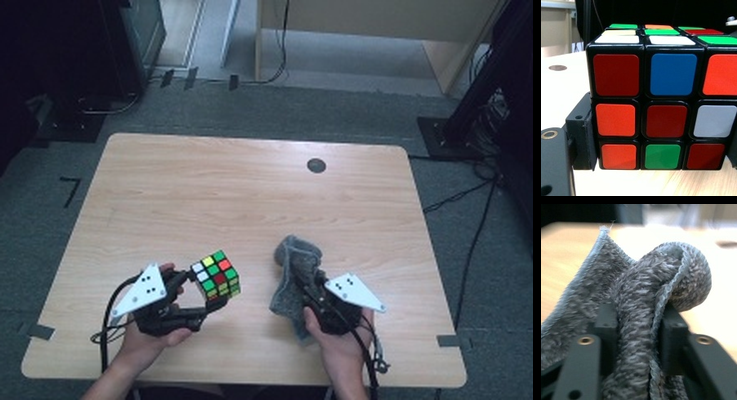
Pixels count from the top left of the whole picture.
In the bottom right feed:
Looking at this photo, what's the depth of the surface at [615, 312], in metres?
0.088

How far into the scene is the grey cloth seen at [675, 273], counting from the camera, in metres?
0.087

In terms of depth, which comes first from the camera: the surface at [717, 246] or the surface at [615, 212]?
surface at [717, 246]

